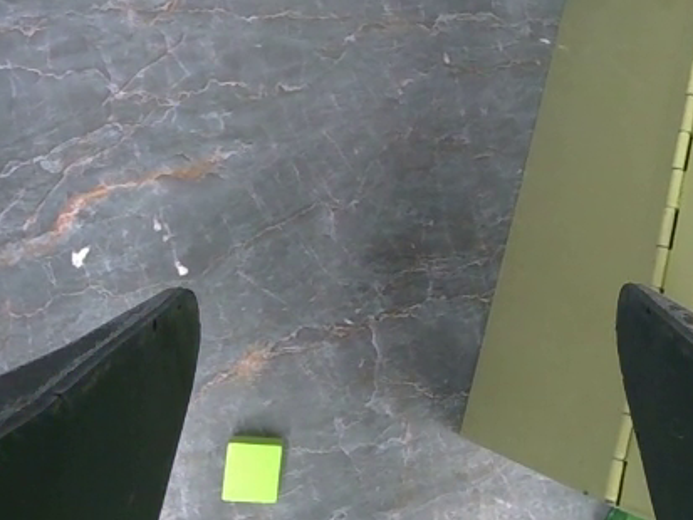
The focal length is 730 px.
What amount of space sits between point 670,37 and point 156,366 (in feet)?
0.679

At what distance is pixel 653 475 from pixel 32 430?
0.098 metres

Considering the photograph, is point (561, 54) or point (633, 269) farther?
point (561, 54)

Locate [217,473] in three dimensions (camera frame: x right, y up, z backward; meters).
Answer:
(-0.059, -0.100, -0.355)

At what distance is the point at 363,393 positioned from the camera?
1.198 feet

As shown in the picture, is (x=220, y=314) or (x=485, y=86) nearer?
(x=220, y=314)

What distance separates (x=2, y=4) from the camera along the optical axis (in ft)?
1.215

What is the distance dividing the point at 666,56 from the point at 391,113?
0.554 ft

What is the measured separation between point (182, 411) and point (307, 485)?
228mm

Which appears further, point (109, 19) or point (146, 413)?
point (109, 19)

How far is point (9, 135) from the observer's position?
0.364m

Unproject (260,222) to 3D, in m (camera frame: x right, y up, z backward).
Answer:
(-0.042, 0.019, -0.370)

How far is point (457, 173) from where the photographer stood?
0.383m

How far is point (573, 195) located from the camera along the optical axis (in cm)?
30.0

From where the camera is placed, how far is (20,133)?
36.4cm

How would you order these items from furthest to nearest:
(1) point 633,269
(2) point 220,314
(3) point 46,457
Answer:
(2) point 220,314, (1) point 633,269, (3) point 46,457

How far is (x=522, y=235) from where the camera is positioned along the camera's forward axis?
35.6 centimetres

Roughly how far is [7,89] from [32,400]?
12.47 inches

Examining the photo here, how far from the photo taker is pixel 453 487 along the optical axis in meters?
0.364

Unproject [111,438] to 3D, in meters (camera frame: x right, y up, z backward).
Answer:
(-0.034, -0.026, -0.112)

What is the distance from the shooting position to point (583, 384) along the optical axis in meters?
0.238

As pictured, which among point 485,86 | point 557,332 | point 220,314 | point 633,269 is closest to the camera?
point 633,269

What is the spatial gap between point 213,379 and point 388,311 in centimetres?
9.1
